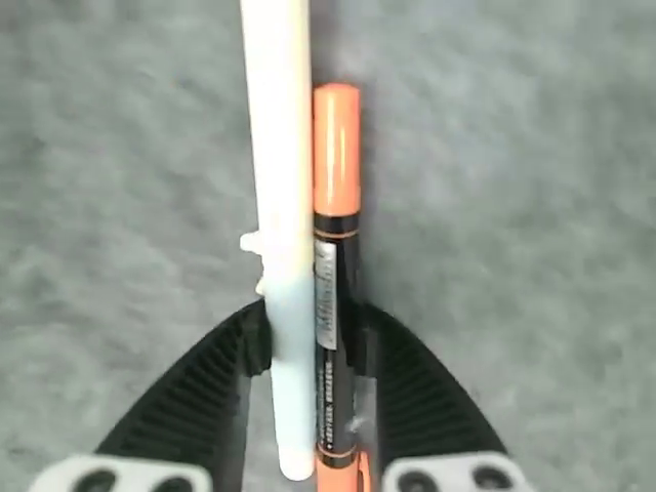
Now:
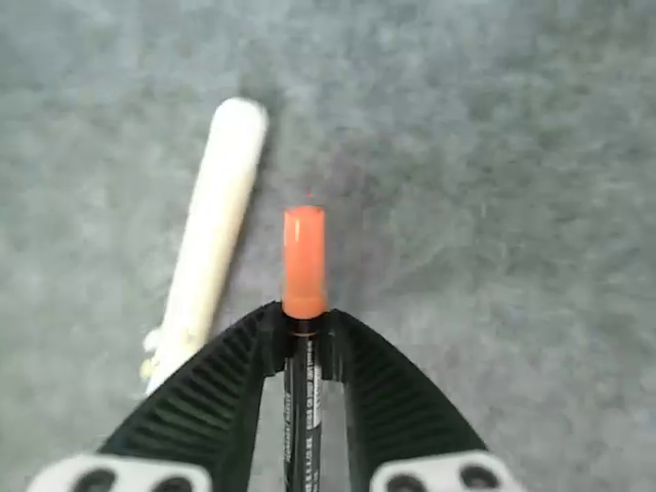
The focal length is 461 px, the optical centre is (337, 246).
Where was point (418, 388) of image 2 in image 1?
on the gripper
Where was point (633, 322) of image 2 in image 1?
out of view
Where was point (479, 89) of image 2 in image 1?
out of view
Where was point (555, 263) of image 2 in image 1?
out of view
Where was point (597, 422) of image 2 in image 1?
out of view
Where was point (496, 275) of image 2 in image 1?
out of view
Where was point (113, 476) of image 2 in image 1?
on the gripper
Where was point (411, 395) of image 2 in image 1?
on the gripper
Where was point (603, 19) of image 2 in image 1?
out of view
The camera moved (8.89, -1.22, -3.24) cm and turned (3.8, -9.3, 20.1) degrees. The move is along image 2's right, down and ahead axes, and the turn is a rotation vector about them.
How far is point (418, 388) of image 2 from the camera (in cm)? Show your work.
In image 1: it moves with the camera, so can't triangulate
Depth ≈ 9.9 cm
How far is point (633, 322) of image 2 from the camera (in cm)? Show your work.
In image 1: out of view, so can't triangulate
Depth ≈ 14.2 cm
